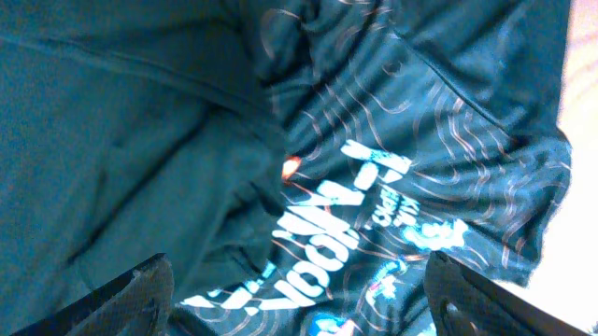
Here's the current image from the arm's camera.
**Question:** In the wrist camera image, does the printed garment at 412,84 need to be moved right or left to be at the black garment at 142,138?
[a] left
[b] right
**Answer:** a

**Question:** Is 40 cm forward too short, in the sense that the gripper's fingertips would stop short of the black garment at 142,138?
[a] Yes
[b] No
**Answer:** b

**Question:** In the direction the gripper is pointing, would moving 20 cm take the fingertips beyond the printed garment at 412,84?
[a] Yes
[b] No
**Answer:** a

**Question:** For the black garment at 142,138 to reach the printed garment at 412,84, which vertical direction in the image does it need to move?
[a] down
[b] up
**Answer:** b

